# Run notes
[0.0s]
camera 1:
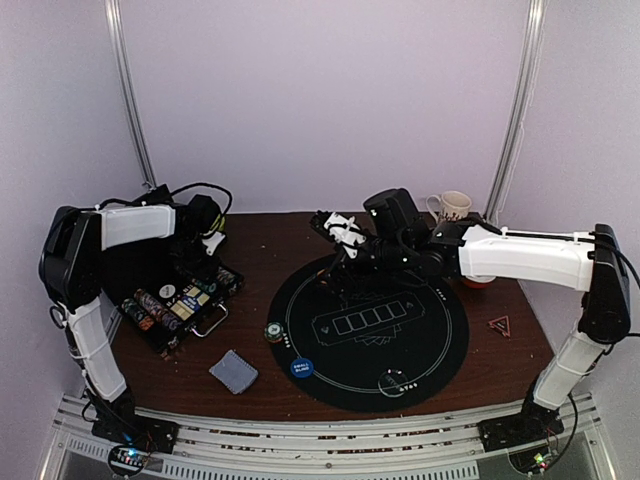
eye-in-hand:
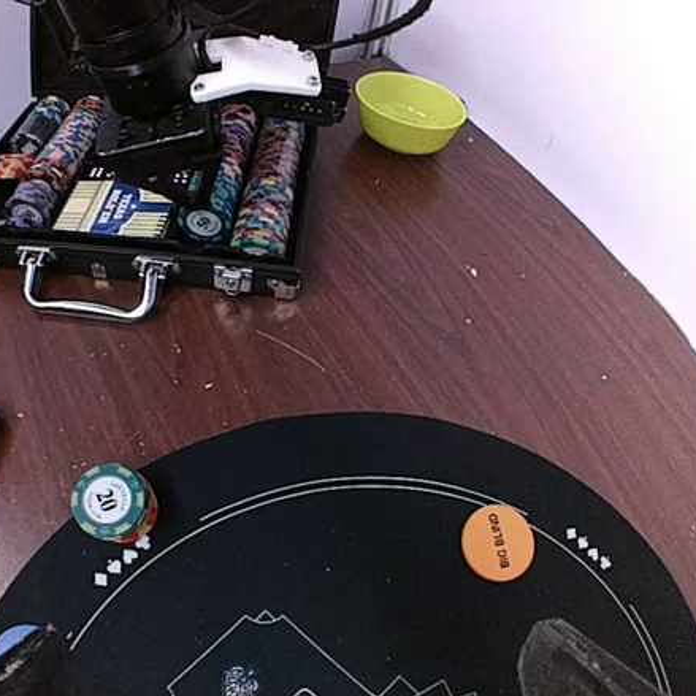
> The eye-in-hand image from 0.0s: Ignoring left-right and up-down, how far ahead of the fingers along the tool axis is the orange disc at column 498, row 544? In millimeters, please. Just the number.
170
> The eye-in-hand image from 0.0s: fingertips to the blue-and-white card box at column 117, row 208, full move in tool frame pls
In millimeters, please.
134 to the left, then 52 up, then 343 forward
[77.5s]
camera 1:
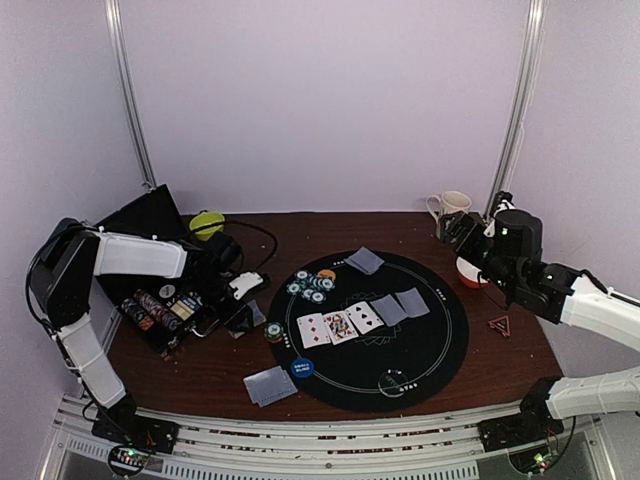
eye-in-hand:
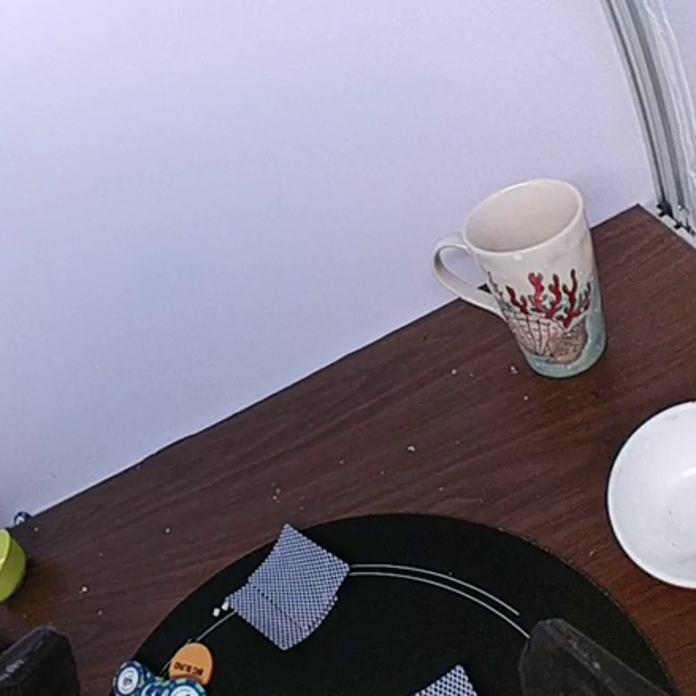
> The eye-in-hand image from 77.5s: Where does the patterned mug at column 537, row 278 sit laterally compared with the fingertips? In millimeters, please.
164 to the right
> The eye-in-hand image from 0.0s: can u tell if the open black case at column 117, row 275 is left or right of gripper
left
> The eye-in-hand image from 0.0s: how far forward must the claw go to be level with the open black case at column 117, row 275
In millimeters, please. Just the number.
313
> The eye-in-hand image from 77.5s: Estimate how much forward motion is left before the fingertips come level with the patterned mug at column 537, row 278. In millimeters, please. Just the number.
268
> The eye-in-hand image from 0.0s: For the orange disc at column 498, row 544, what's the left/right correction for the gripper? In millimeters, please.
123 to the right
